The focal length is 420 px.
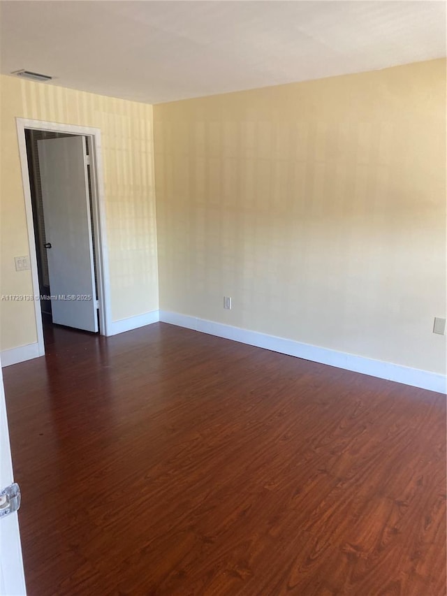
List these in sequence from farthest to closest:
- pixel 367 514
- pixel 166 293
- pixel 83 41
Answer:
pixel 166 293, pixel 83 41, pixel 367 514

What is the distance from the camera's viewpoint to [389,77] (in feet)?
10.2

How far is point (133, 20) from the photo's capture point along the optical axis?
216 cm

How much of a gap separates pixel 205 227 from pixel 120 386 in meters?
1.89

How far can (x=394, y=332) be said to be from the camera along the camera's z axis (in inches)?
135

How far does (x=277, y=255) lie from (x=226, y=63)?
167 centimetres

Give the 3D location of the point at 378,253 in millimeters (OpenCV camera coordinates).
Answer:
(1239, -351, 3381)

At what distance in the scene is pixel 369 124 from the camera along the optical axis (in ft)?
10.7

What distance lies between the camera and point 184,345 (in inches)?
171

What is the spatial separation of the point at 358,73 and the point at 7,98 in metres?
2.76

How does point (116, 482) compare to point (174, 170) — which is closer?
point (116, 482)

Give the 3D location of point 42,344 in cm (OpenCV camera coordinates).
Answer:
(-172, 44, 403)

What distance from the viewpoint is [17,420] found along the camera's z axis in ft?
9.52

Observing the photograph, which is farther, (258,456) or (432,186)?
(432,186)

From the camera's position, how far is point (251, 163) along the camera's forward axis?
13.0 feet

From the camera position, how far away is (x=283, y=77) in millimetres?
3379

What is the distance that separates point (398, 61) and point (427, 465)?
2.65 meters

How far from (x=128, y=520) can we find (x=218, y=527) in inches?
17.2

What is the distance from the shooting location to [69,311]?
15.8 feet

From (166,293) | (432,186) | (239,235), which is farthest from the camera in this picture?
(166,293)

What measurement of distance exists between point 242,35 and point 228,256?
2.21 m

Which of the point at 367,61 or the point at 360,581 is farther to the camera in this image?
the point at 367,61

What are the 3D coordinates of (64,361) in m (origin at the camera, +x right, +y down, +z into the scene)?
(-1.47, 0.59, 3.93)
